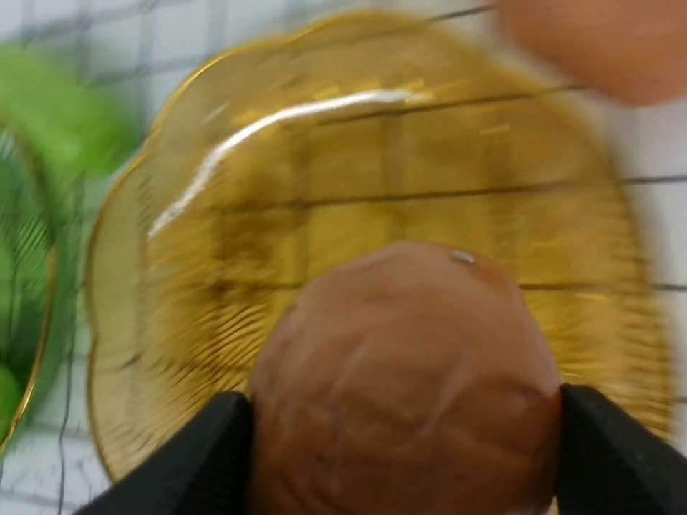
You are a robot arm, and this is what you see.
Give the 3D distance separating pixel (212, 462) and pixel (18, 437).
A. 168 mm
B. 600 mm
C. 317 mm
D. 89 mm
=> C. 317 mm
Under 110 mm from the camera, pixel (408, 167)?
A. No
B. Yes
=> A. No
What is the true 3D distance from pixel (113, 289) to pixel (549, 257)?
A. 99 mm
B. 48 mm
C. 206 mm
=> C. 206 mm
What distance separates pixel (364, 476) from the camera?
A. 344 mm
B. 174 mm
C. 88 mm
D. 45 mm
=> C. 88 mm
Need depth of pixel (18, 437) from the camera.
A. 362 mm
B. 583 mm
C. 225 mm
D. 940 mm
=> A. 362 mm
